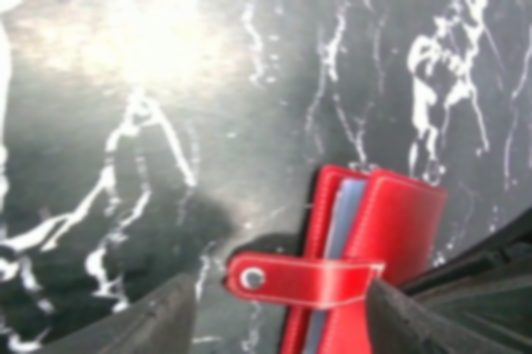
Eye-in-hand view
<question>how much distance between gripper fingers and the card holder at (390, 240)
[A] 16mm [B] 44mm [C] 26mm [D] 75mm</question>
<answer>D</answer>
